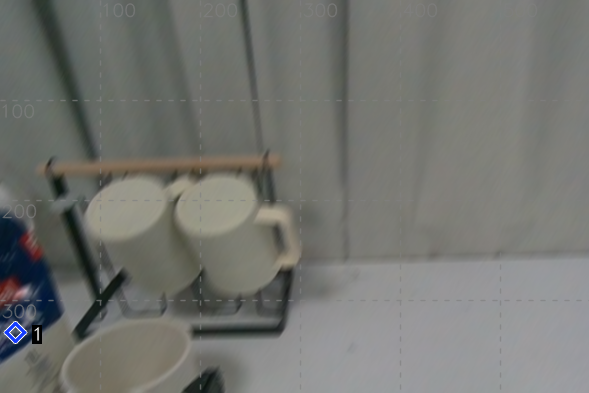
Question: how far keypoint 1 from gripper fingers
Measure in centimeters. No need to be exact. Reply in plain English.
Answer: Close to 33 centimetres.

